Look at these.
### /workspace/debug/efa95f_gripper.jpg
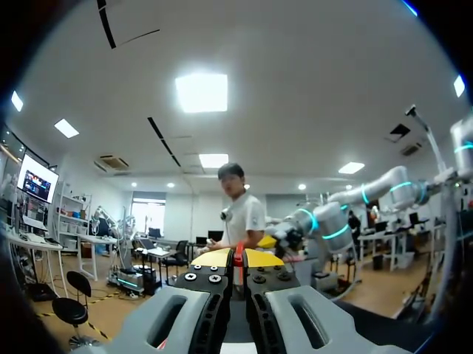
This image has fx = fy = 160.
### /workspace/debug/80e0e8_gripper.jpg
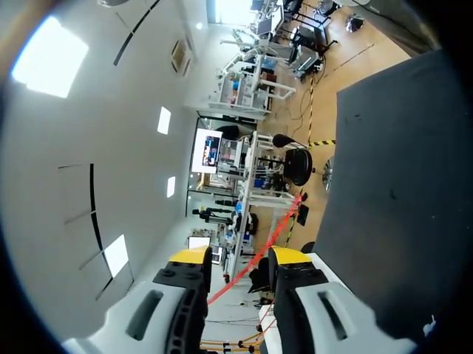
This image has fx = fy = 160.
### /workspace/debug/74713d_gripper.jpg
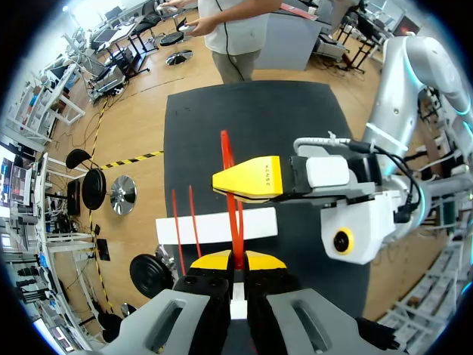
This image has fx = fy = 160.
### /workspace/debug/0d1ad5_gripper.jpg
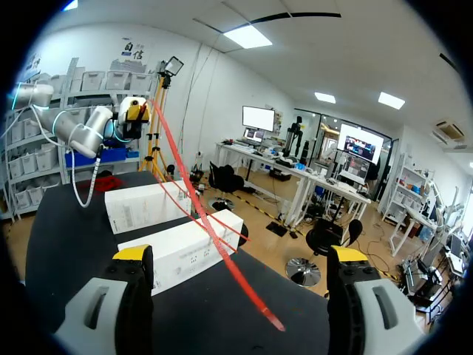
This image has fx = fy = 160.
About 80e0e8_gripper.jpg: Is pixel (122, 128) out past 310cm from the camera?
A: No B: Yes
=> A: No
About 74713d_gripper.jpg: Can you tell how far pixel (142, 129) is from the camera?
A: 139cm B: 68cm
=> A: 139cm
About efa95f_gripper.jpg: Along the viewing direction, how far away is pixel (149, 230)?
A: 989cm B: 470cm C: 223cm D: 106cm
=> B: 470cm
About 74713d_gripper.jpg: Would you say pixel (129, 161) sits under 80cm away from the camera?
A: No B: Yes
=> A: No
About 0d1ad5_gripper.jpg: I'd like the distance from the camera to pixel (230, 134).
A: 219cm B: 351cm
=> B: 351cm
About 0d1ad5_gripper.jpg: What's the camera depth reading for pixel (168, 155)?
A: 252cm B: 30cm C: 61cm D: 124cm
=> A: 252cm
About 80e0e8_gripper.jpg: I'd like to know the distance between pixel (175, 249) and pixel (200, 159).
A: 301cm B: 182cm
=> A: 301cm
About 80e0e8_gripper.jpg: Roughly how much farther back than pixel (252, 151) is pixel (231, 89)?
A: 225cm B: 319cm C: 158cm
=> A: 225cm
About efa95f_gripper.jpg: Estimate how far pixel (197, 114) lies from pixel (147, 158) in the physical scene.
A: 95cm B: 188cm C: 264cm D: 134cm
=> B: 188cm
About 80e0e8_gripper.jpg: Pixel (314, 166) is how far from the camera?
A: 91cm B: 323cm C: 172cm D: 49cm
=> C: 172cm
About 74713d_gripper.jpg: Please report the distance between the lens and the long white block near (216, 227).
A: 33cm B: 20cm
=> A: 33cm
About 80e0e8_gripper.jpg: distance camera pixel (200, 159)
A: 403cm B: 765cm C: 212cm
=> C: 212cm
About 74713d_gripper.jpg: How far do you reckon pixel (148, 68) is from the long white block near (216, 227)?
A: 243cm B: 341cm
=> A: 243cm
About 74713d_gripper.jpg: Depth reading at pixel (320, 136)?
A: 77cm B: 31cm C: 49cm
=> C: 49cm
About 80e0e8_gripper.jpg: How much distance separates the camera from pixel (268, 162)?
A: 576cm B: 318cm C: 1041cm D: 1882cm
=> B: 318cm
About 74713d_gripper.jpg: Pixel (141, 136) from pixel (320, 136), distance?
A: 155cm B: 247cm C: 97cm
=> A: 155cm
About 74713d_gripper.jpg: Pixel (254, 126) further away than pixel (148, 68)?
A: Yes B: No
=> B: No
